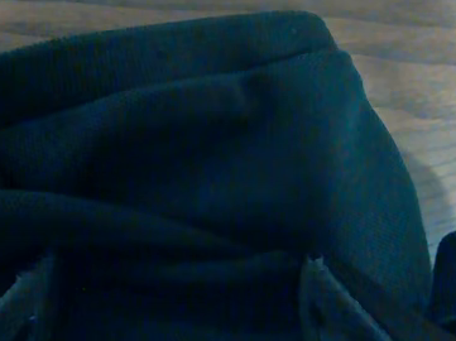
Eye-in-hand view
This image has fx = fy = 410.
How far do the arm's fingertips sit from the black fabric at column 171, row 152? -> The fingertips are 29 millimetres from the black fabric at column 171, row 152.
